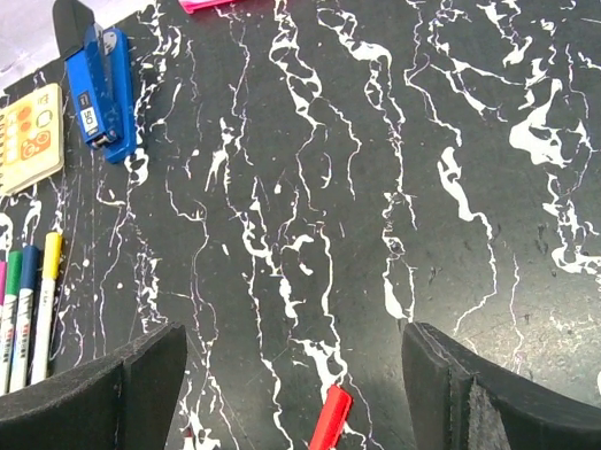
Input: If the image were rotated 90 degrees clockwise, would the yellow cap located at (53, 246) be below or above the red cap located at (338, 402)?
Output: above
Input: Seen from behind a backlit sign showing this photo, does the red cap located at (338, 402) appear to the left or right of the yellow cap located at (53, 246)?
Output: left
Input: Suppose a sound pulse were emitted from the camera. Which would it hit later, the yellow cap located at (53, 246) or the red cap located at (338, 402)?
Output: the yellow cap
